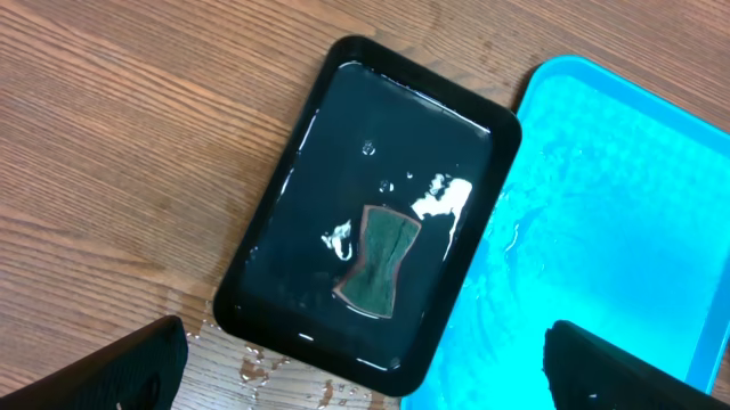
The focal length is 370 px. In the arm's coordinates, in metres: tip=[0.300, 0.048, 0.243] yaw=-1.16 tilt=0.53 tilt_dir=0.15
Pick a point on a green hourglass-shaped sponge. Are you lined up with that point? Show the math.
Green hourglass-shaped sponge: at (389, 228)
Where the gripper would land: (325, 255)
Offset right in the picture: about 0.055 m
Offset up in the picture: about 0.025 m
Picture right, in the arm's axes = (cos(yaw), sin(yaw)) = (cos(-1.16), sin(-1.16)) = (0.399, -0.917)
Picture up, in the arm's axes = (-sin(yaw), cos(yaw)) = (0.917, 0.399)
Move = offset right * picture right + offset up * picture up = 0.055 * (0.399, -0.917) + 0.025 * (0.917, 0.399) = (0.045, -0.040) m
Target = tip + move = (0.300, 0.048) + (0.045, -0.040) = (0.345, 0.008) m
Distance to move = sqrt(0.045^2 + (-0.040)^2) = 0.060 m
Lined up (within 0.02 m)? 0.060 >= 0.02, so no
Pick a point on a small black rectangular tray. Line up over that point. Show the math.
Small black rectangular tray: at (338, 290)
Where the gripper would land: (325, 255)
Offset right in the picture: about 0.011 m
Offset up in the picture: about -0.030 m
Picture right, in the arm's axes = (cos(yaw), sin(yaw)) = (cos(-1.16), sin(-1.16)) = (0.399, -0.917)
Picture up, in the arm's axes = (-sin(yaw), cos(yaw)) = (0.917, 0.399)
Move = offset right * picture right + offset up * picture up = 0.011 * (0.399, -0.917) + (-0.030) * (0.917, 0.399) = (-0.023, -0.022) m
Target = tip + move = (0.300, 0.048) + (-0.023, -0.022) = (0.277, 0.026) m
Distance to move = sqrt((-0.023)^2 + (-0.022)^2) = 0.032 m
Already lined up (within 0.02 m)? 0.032 >= 0.02, so no
